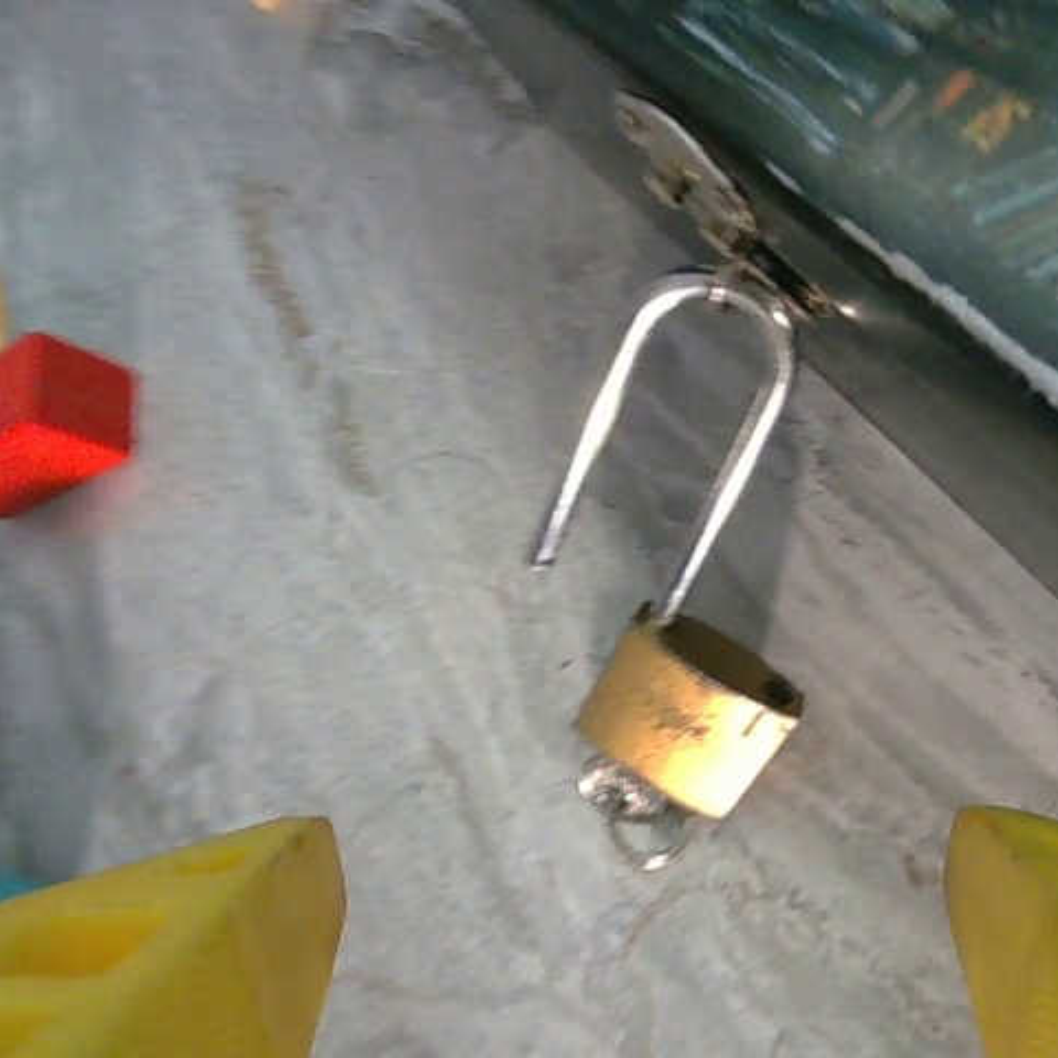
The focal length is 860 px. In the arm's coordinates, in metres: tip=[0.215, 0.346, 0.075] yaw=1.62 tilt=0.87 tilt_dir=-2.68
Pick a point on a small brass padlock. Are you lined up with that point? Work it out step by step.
Small brass padlock: pixel (691, 717)
Spot straight below the gripper: (794, 841)
Gap right in the image ≈ -0.008 m
Gap up in the image ≈ 0.018 m
Image right, in the arm's axes = (cos(yaw), sin(yaw)) = (cos(1.62), sin(1.62)) = (-0.049, 0.999)
Image up, in the arm's axes = (-sin(yaw), cos(yaw)) = (-0.999, -0.049)
Move = gap right × image right + gap up × image up = -0.008 × (-0.049, 0.999) + 0.018 × (-0.999, -0.049) = (-0.018, -0.009) m
New position = tip + move = (0.215, 0.346) + (-0.018, -0.009) = (0.197, 0.337) m
Length of the move = √((-0.018)² + (-0.009)²) = 0.02012 m
Lined up (within 0.02 m)? 0.02012 ≥ 0.02, so no
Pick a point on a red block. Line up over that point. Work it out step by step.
Red block: pixel (29, 417)
Spot straight below the gripper: (794, 841)
Gap right in the image ≈ -0.181 m
Gap up in the image ≈ 0.104 m
Image right, in the arm's axes = (cos(yaw), sin(yaw)) = (cos(1.62), sin(1.62)) = (-0.049, 0.999)
Image up, in the arm's axes = (-sin(yaw), cos(yaw)) = (-0.999, -0.049)
Move = gap right × image right + gap up × image up = -0.181 × (-0.049, 0.999) + 0.104 × (-0.999, -0.049) = (-0.095, -0.186) m
New position = tip + move = (0.215, 0.346) + (-0.095, -0.186) = (0.120, 0.160) m
Length of the move = √((-0.095)² + (-0.186)²) = 0.209 m
Lined up to begin with (within 0.02 m)? 0.209 ≥ 0.02, so no
